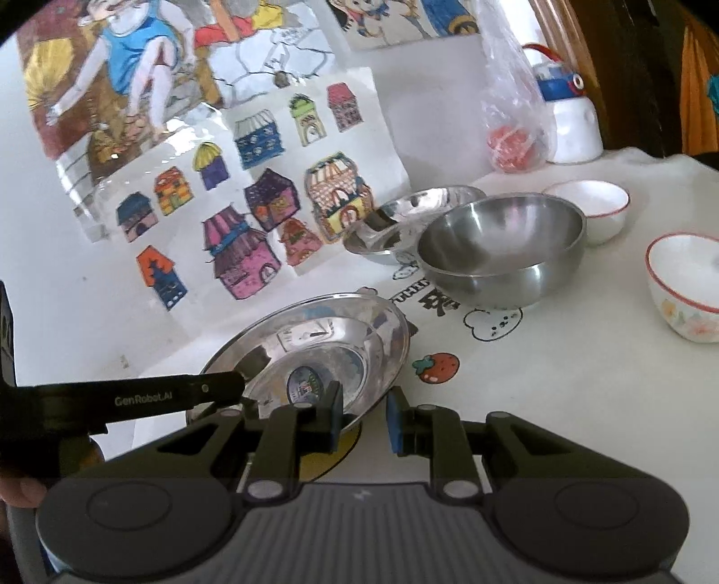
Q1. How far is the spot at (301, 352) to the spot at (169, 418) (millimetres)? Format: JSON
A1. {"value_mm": 176}

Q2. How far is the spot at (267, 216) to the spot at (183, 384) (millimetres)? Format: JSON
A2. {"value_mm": 261}

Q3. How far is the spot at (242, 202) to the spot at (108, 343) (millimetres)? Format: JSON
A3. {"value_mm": 257}

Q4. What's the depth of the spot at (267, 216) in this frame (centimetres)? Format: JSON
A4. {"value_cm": 37.5}

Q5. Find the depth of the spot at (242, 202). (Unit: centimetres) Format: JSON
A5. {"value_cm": 35.8}

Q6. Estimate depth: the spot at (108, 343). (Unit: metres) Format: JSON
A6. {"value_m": 0.343}

